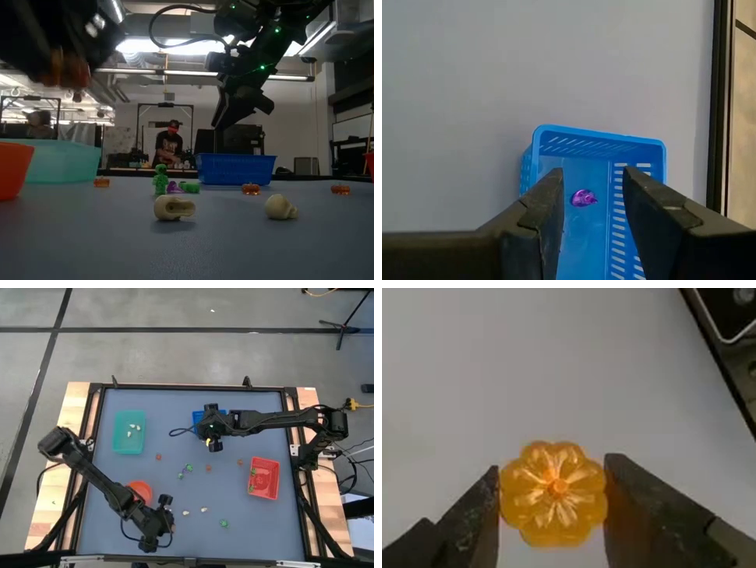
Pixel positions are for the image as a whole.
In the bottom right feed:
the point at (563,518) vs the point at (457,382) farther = The point at (457,382)
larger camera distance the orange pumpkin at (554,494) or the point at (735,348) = The point at (735,348)
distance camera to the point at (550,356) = 20 cm
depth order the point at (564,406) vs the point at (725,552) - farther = The point at (564,406)
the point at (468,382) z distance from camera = 19 cm
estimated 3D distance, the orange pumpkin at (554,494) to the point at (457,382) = 10 cm
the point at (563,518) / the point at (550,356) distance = 11 cm
